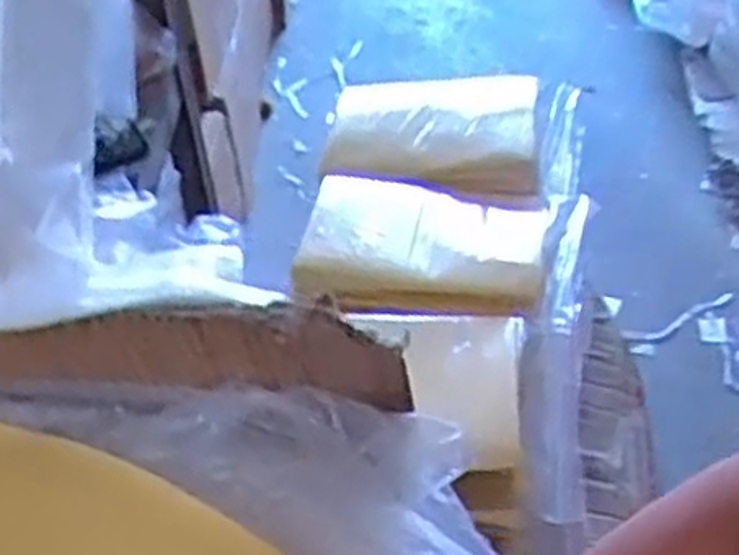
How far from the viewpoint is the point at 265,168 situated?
155.6 cm

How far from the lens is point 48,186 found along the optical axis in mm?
463

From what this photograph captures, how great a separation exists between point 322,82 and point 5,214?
1.446 m

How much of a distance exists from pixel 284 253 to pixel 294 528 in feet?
3.060

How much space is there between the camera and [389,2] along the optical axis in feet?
6.932

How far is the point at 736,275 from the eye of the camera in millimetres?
1414

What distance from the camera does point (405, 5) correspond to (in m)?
2.116

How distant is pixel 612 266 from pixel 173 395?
0.928 metres

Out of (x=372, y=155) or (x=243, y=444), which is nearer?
(x=243, y=444)

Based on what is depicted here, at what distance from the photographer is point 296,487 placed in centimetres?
56.6

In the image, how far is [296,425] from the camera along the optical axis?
57.4cm

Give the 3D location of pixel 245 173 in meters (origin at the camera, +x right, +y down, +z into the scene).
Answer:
(-0.175, -0.146, 1.490)

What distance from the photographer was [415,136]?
3.340 feet

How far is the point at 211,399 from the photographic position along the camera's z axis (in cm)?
58.4

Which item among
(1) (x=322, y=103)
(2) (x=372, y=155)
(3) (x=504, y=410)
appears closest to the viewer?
(3) (x=504, y=410)

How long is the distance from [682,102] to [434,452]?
48.67 inches

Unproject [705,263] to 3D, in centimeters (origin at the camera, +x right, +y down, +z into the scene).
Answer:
(45.7, -1.9, 143.7)

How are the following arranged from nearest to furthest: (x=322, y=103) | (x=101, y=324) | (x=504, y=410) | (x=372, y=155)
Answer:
(x=101, y=324), (x=504, y=410), (x=372, y=155), (x=322, y=103)

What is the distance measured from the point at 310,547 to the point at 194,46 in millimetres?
991

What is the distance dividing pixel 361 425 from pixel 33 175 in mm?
223

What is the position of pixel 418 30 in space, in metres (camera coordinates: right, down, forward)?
(0.094, -0.477, 2.038)

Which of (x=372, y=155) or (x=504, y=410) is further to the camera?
(x=372, y=155)

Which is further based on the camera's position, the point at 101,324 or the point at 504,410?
the point at 504,410
